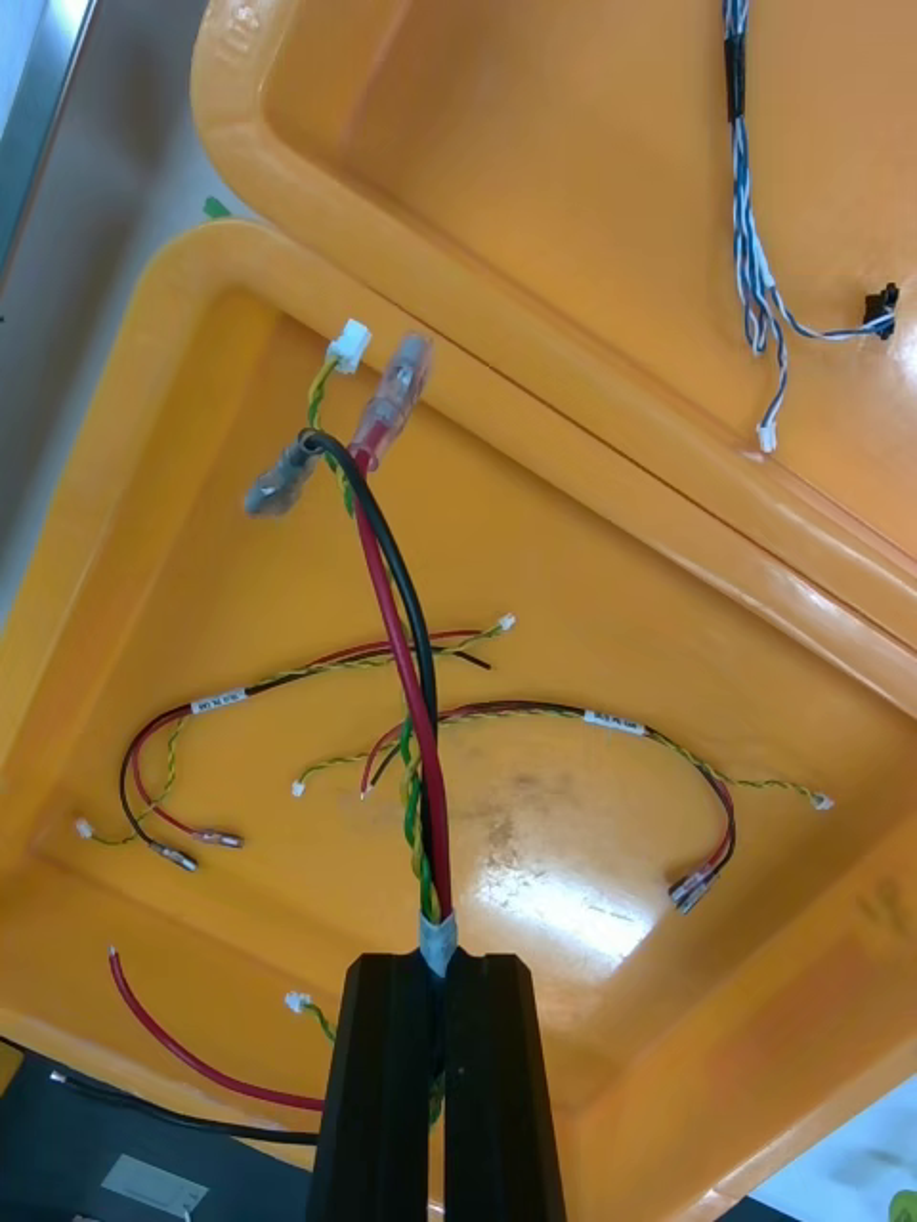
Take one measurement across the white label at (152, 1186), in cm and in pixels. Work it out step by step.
Real size ≈ 20.5 cm
Edge pixels: (112, 1170), (197, 1204)
Size in pixels = √((197 - 112)² + (1204 - 1170)²) = 92 px
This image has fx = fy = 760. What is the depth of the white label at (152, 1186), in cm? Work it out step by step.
Distance from the camera = focal length × real size / size in pixels = 760 × 20.5 / 92 = 169.3 cm
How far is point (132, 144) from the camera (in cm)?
22.1
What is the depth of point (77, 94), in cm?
21.7
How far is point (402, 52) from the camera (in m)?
0.206
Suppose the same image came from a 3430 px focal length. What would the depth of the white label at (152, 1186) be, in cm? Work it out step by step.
Distance from the camera = focal length × real size / size in pixels = 3430 × 20.5 / 92 = 764.3 cm
